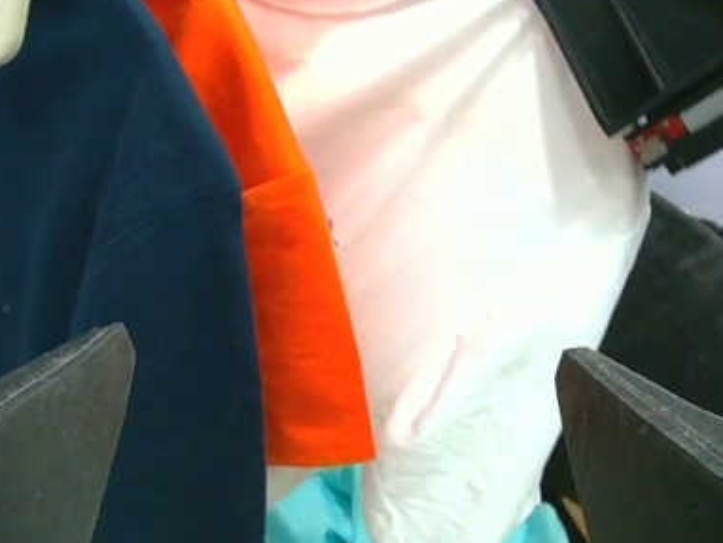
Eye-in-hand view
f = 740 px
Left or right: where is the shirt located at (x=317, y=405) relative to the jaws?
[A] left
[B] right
[A]

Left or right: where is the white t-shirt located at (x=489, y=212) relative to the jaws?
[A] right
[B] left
[A]

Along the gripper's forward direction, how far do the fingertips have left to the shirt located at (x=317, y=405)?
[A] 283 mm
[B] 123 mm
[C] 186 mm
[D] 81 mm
[D]

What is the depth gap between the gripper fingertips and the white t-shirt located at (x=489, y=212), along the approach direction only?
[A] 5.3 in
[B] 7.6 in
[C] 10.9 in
[A]

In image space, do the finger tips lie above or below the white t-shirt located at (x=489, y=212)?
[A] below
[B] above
[A]

